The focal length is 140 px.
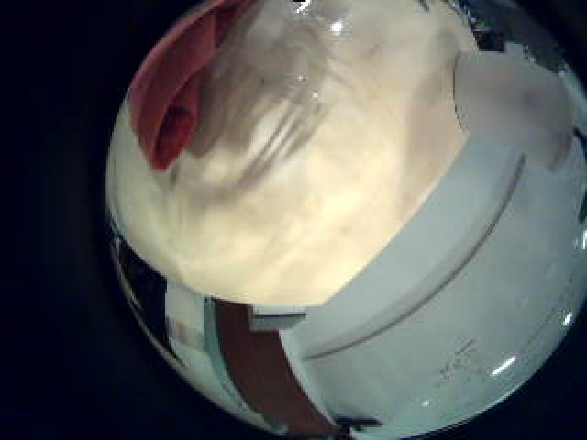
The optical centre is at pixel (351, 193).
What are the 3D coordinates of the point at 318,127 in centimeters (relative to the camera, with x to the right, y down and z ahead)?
(-3.0, -5.8, 11.2)

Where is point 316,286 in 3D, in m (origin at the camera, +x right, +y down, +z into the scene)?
(-0.075, 0.192, 0.245)

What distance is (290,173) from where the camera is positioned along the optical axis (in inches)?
4.74

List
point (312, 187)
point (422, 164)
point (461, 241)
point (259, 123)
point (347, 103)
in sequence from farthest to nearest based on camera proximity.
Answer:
point (461, 241), point (422, 164), point (312, 187), point (347, 103), point (259, 123)

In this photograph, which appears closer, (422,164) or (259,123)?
(259,123)

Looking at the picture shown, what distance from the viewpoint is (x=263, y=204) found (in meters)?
0.121

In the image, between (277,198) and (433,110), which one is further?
(433,110)

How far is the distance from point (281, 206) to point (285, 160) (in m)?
0.048

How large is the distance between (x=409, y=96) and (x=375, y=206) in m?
0.153

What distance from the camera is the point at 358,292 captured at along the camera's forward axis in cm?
69.4

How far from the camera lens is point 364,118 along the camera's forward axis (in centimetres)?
12.6

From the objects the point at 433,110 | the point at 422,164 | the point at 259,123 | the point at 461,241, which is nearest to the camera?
the point at 259,123

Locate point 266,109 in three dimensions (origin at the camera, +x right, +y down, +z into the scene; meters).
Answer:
(-0.067, -0.066, 0.085)

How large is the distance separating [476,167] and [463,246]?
403 mm

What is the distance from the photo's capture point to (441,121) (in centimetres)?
17.8

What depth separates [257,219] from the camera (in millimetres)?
125

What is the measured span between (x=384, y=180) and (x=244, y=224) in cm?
17.5

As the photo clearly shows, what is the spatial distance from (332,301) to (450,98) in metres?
1.096

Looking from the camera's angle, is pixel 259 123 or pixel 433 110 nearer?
pixel 259 123

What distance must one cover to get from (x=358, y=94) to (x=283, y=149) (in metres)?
0.085

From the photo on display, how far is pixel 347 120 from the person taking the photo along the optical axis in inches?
4.72

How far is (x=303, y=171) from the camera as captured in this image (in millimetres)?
126

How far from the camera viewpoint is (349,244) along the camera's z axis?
218mm
